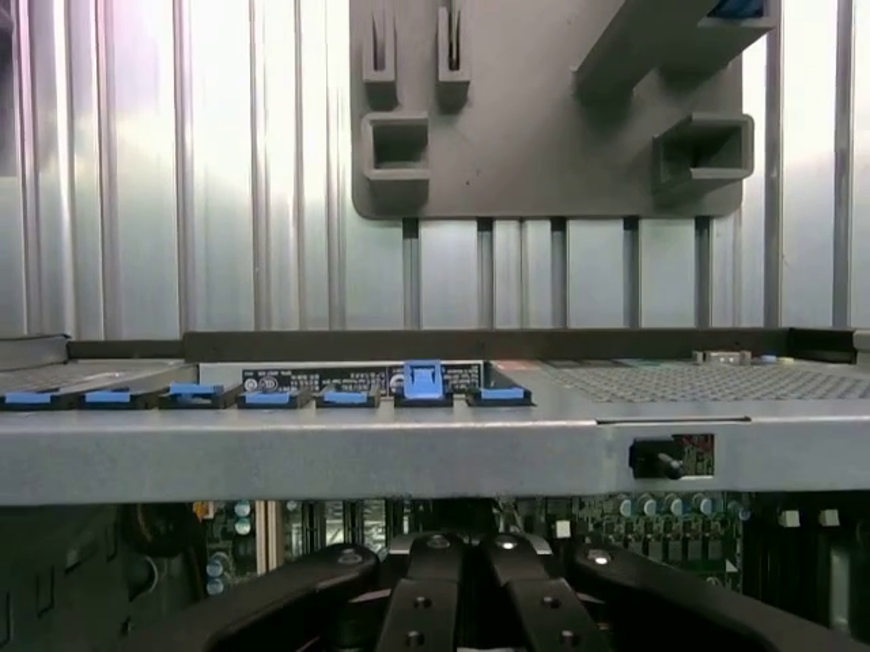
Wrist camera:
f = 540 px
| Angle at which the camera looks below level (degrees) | 87° |
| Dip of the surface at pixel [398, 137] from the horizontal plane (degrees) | 76° |
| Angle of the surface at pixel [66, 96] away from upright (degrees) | 90° |
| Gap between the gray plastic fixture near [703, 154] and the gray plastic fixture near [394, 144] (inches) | 5 in |
